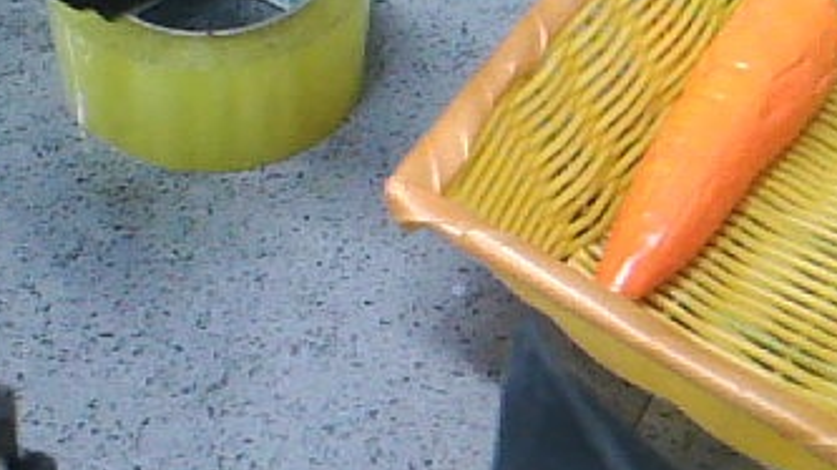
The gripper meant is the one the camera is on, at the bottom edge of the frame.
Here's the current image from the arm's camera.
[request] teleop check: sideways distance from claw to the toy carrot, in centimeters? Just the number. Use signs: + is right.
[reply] 15.0
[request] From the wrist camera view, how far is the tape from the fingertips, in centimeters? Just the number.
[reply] 27.4
